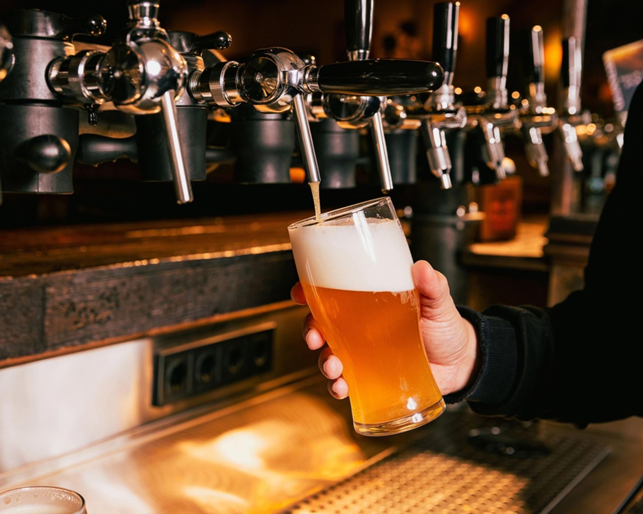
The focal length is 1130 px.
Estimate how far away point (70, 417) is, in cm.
109.9
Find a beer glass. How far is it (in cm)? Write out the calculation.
Position in the image: (369, 313)
Edge pixels: (336, 210), (406, 430)
Size in pixels = √((406 − 336)² + (430 − 210)²) = 231 px
Real size ≈ 17.3 cm
Depth = focal length × real size / size in pixels = 1130 × 17.3 / 231 = 84.6 cm
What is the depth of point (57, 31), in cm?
71.1
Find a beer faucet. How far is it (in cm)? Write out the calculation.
Position in the image: (301, 80)
Edge pixels: (190, 89), (442, 78)
Size in pixels = √((442 − 190)² + (89 − 78)²) = 252 px
Real size ≈ 16.2 cm
Depth = focal length × real size / size in pixels = 1130 × 16.2 / 252 = 72.6 cm
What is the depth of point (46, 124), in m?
0.718
